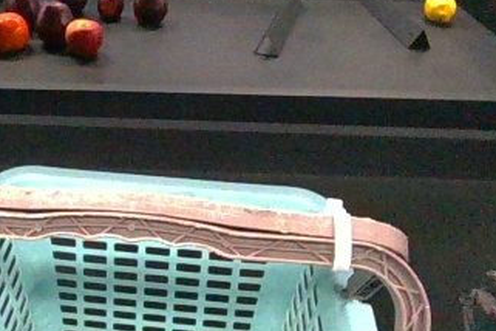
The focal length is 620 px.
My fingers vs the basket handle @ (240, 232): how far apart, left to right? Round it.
3 cm to the right.
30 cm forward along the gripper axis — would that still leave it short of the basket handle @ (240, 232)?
No.
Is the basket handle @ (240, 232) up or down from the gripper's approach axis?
Down.
